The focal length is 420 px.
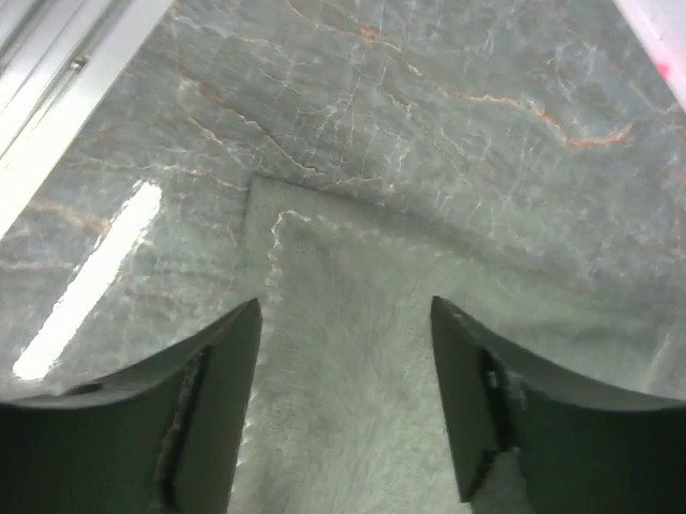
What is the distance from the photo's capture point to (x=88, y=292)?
25.6 cm

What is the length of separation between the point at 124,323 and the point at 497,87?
1.051ft

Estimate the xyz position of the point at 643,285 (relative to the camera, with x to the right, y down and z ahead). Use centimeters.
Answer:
(30.5, 2.8, 42.9)

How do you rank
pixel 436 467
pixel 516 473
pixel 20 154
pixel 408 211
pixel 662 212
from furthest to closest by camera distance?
1. pixel 662 212
2. pixel 436 467
3. pixel 408 211
4. pixel 20 154
5. pixel 516 473

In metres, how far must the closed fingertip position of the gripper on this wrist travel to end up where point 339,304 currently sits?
0.17

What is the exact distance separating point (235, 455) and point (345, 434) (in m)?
0.24

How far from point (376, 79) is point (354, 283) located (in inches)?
5.78

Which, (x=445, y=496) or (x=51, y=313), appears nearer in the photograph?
(x=51, y=313)

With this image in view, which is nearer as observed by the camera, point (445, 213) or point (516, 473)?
point (516, 473)

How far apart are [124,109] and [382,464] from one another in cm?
32.8

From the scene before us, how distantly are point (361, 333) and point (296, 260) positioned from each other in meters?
0.08

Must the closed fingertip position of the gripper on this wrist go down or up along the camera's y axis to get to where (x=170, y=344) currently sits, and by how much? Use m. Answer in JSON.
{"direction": "down", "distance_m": 0.039}

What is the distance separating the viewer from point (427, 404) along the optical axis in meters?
0.36

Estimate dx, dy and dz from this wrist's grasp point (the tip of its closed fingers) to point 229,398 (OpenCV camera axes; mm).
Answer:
(-31, 19, -36)

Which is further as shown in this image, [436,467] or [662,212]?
[662,212]

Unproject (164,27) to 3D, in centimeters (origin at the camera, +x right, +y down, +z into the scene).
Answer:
(-10.8, -13.6, 24.4)

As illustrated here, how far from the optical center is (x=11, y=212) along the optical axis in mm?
236

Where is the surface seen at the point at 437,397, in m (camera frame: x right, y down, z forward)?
(0.077, 0.121, 0.363)

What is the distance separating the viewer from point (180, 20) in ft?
0.81

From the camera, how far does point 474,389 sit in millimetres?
99

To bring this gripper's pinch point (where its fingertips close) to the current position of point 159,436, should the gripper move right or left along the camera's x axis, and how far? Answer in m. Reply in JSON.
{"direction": "left", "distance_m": 0.031}

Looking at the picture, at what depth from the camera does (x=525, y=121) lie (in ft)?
1.12

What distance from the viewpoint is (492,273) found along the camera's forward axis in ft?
1.18

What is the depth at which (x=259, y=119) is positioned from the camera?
27.2 cm

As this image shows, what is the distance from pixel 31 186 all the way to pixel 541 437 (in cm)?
28.0

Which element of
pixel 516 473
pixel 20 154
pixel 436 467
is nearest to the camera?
pixel 516 473

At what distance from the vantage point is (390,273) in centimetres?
32.5
